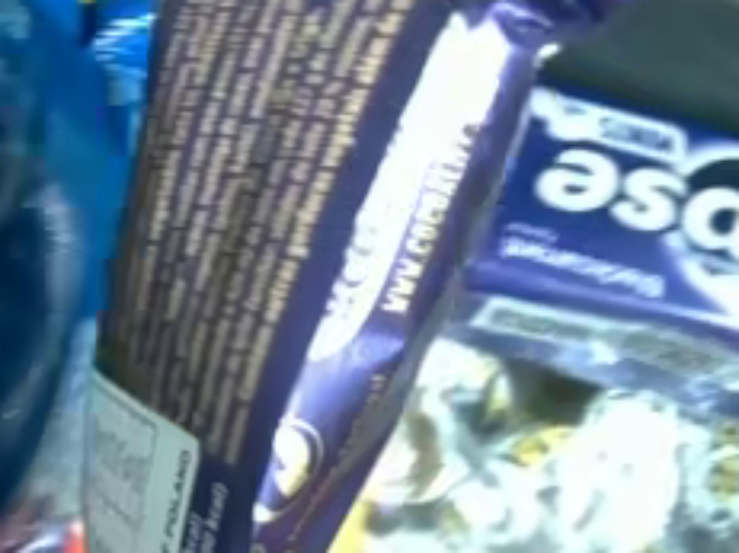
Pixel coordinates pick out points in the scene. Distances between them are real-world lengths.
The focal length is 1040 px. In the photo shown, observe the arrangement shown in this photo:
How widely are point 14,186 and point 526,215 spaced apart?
0.066 meters

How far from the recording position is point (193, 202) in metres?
0.072

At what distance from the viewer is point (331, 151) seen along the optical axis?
0.222ft

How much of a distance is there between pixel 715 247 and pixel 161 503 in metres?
0.098

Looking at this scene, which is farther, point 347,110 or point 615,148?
point 615,148

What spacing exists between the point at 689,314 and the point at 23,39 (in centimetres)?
9.0

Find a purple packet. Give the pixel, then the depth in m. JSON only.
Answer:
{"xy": [324, 228], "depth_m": 0.068}

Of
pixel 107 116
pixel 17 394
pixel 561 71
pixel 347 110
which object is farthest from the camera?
pixel 561 71

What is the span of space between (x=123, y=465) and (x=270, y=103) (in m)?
0.028

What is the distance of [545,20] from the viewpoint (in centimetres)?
7.4

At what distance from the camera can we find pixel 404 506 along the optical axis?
15.3cm

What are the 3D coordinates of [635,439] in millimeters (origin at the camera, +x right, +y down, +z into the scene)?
(39, 25, 167)

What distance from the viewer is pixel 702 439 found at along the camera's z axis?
170mm

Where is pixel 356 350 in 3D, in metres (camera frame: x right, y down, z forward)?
(-0.001, 0.005, 0.072)

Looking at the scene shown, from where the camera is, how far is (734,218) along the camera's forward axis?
151 millimetres

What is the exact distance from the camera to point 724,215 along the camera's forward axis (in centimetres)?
15.1

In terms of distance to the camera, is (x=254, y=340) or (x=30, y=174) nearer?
(x=254, y=340)

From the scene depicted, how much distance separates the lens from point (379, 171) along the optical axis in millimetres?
68
